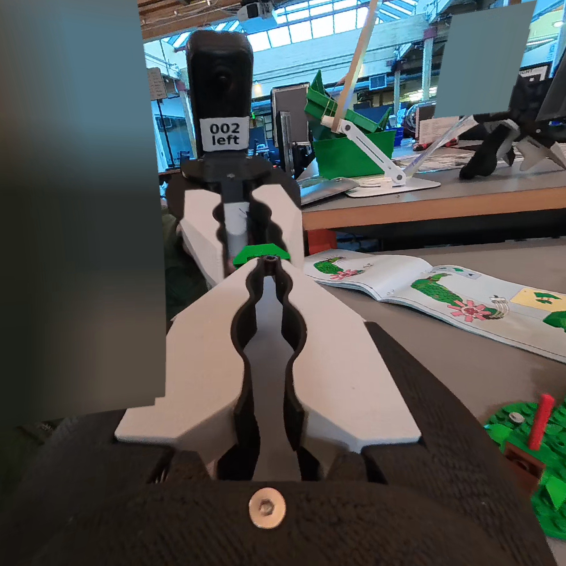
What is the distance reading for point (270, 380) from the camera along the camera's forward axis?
0.281 meters

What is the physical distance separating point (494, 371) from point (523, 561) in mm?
253

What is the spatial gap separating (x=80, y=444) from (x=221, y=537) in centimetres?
3.5

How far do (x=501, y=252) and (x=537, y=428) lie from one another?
0.386 metres

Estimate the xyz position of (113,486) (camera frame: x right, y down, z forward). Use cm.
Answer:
(-3.1, 3.7, 5.4)

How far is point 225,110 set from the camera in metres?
0.239

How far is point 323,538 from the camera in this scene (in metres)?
0.046

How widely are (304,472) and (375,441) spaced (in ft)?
0.529

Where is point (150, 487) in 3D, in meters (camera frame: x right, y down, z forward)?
(-0.023, 0.035, 0.051)

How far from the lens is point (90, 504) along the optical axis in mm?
52

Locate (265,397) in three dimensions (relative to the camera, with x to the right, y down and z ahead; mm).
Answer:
(-16, 97, 261)

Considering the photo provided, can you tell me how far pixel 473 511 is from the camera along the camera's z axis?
54 mm

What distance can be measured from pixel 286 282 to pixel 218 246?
0.226ft

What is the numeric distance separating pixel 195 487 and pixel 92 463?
23 millimetres

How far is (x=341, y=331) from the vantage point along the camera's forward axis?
0.092 m

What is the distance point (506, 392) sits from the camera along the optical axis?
23.9 centimetres

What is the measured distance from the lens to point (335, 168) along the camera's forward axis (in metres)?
0.869

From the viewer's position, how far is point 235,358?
82 millimetres
